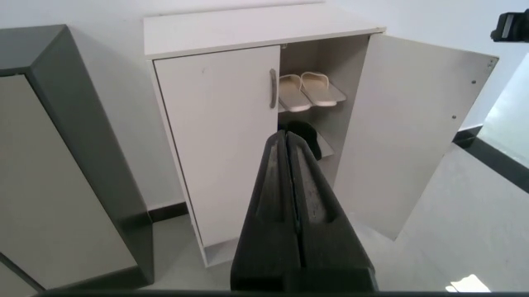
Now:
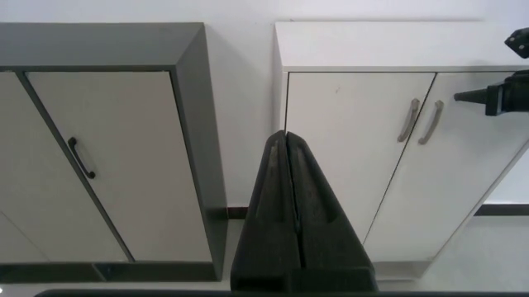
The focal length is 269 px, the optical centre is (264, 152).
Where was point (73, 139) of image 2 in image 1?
out of view
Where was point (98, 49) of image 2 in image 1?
out of view
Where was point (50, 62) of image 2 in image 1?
out of view
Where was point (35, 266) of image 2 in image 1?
out of view
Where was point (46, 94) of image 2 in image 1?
out of view
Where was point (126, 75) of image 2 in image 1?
out of view
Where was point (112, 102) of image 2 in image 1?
out of view
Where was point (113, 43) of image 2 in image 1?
out of view
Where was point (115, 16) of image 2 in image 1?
out of view
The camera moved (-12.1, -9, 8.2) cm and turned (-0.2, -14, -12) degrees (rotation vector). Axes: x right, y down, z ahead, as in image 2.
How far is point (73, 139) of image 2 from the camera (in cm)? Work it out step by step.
Match in image 1: out of view, so can't triangulate
Depth by eye ≈ 50.2 cm
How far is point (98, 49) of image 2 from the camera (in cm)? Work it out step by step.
Match in image 1: out of view, so can't triangulate
Depth by eye ≈ 48.9 cm
